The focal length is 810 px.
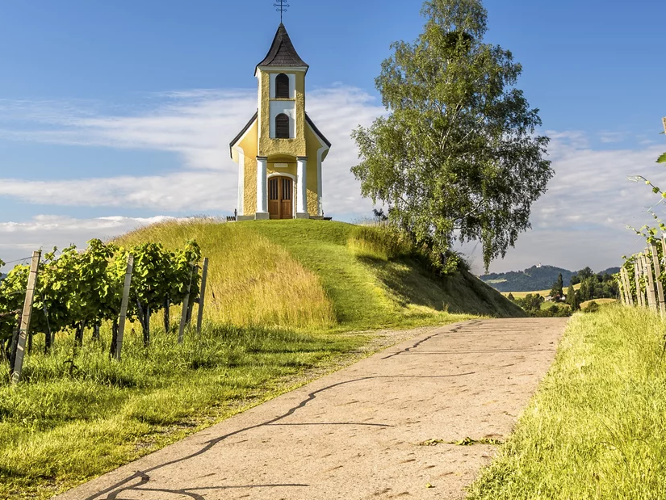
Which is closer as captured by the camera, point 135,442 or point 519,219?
point 135,442

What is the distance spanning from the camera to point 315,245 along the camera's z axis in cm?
2756

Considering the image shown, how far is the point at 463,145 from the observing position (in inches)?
1041

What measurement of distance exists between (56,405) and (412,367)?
172 inches

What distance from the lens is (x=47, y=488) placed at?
5.46 metres

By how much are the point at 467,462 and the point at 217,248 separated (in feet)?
70.8

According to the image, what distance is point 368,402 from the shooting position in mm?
7834

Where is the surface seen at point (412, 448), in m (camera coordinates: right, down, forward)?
(0.56, 1.38, 5.63)

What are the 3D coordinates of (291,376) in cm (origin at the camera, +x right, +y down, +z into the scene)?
(-51, 160, 1042)

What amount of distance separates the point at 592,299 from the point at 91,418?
4728 cm

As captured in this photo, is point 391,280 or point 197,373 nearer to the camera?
point 197,373

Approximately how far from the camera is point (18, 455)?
5.99 m

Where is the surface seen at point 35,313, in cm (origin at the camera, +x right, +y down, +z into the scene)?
(-383, 82, 1101)

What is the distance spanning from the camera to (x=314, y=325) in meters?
17.5

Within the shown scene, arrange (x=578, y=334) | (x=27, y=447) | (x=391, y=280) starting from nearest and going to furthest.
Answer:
(x=27, y=447) → (x=578, y=334) → (x=391, y=280)

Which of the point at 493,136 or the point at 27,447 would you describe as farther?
the point at 493,136

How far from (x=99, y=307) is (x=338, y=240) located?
1786 centimetres

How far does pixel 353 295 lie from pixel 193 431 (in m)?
14.5

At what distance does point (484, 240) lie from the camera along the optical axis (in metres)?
27.2

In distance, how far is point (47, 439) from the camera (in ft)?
21.4

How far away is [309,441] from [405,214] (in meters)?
21.6

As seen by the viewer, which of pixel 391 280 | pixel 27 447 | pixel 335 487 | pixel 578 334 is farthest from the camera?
pixel 391 280

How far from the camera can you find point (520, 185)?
27.5 metres
